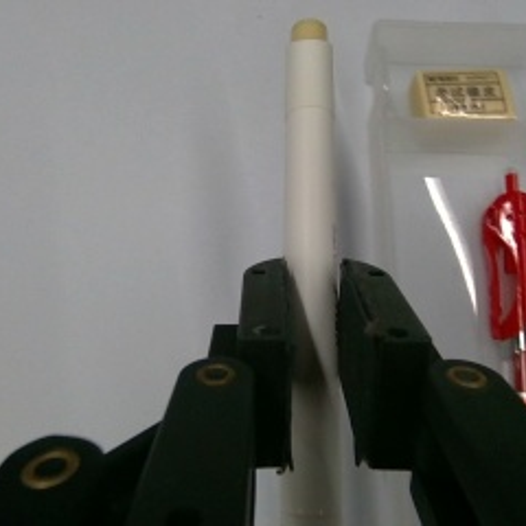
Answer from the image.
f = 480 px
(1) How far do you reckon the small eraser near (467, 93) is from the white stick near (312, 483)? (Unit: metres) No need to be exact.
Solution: Around 0.15 m
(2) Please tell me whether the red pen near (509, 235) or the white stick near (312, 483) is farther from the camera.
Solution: The red pen
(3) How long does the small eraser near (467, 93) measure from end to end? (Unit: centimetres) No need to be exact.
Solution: Around 3 cm
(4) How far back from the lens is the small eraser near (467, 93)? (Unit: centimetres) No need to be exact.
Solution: Around 17 cm
